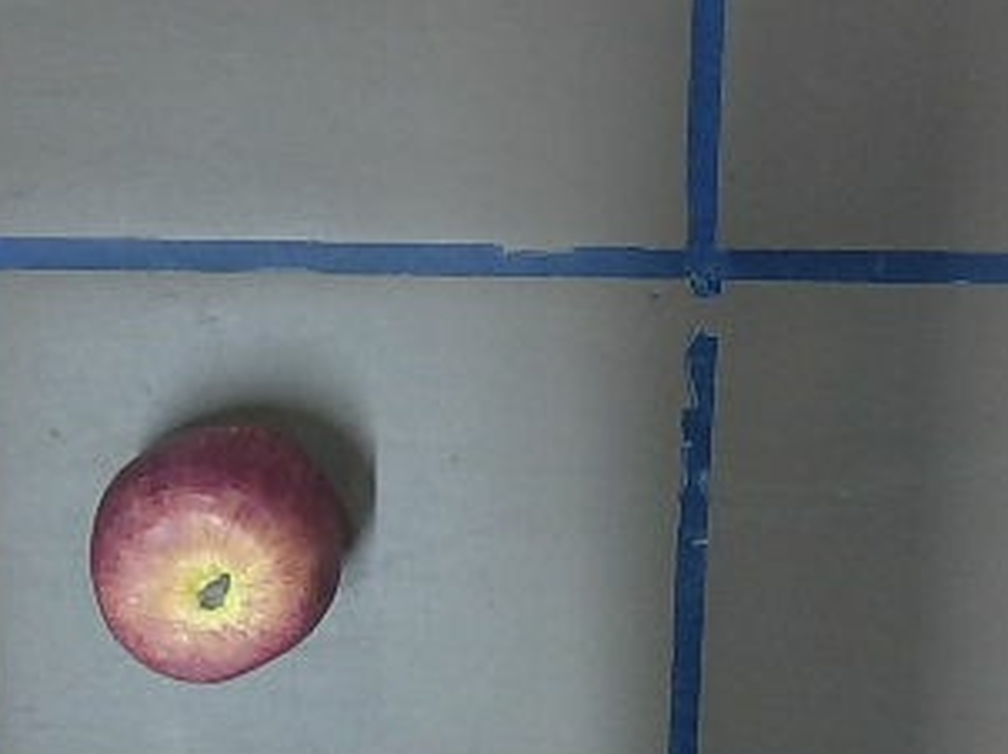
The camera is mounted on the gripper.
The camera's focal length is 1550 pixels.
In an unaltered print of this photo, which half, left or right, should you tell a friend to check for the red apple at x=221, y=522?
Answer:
left
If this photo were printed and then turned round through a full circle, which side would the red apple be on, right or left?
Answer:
left
